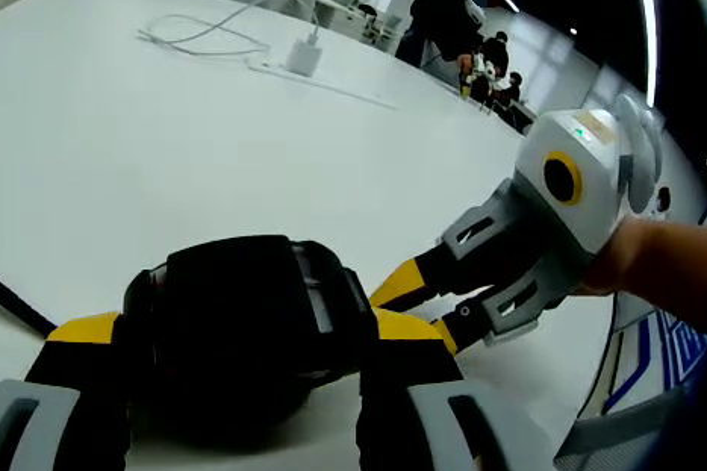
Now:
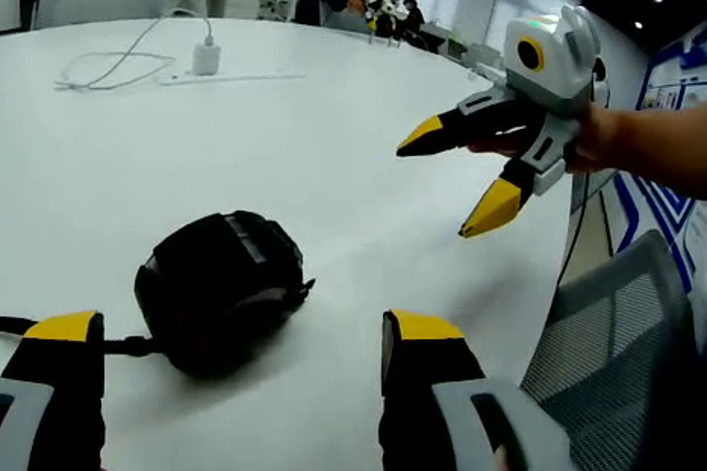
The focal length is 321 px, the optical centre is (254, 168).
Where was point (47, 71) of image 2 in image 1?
[133, 19]
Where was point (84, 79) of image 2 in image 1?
[167, 35]
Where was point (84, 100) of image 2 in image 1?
[161, 56]
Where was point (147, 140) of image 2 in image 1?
[215, 117]
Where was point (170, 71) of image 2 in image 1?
[261, 58]
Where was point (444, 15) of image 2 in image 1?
[534, 98]
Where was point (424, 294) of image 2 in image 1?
hidden
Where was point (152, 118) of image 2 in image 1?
[228, 97]
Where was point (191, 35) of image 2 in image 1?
[293, 31]
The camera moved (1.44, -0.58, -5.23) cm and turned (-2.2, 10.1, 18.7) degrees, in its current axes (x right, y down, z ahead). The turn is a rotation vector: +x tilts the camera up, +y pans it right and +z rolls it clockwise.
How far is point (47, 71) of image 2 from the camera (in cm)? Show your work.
Same point in image 1: (133, 19)
Lens distortion: too large to triangulate
Depth ~ 47.6 cm
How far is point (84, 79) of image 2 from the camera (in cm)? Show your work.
Same point in image 1: (167, 35)
Lens distortion: too large to triangulate
Depth ~ 46.2 cm
